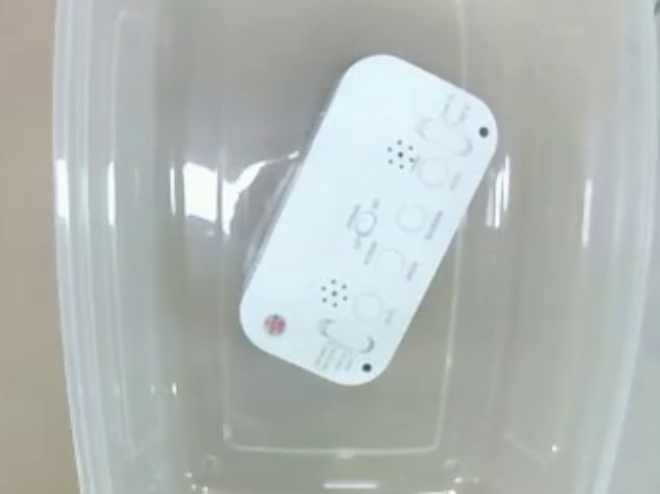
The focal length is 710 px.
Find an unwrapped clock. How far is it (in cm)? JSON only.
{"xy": [373, 216], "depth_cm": 28.7}
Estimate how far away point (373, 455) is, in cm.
37.6
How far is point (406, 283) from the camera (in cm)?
29.4
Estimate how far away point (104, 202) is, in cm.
25.2
